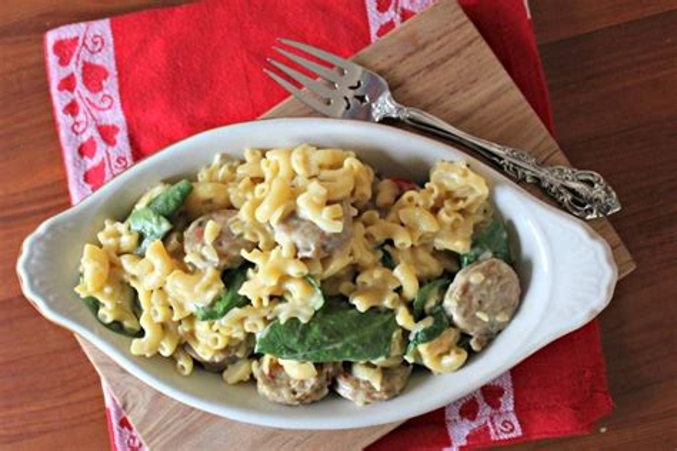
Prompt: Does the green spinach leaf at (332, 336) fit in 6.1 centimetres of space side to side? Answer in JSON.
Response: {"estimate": true}

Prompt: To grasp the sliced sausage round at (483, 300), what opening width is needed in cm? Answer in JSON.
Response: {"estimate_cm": 2.9}

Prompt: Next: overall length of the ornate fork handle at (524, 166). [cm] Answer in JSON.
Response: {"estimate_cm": 11.6}

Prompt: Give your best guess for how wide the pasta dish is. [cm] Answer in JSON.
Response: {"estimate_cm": 10.8}

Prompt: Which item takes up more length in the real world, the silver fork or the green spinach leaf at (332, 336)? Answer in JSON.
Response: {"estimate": "silver fork"}

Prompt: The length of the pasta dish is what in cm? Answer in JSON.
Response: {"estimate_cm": 18.2}

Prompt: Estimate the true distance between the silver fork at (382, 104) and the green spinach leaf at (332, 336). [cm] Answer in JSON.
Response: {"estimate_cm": 11.2}

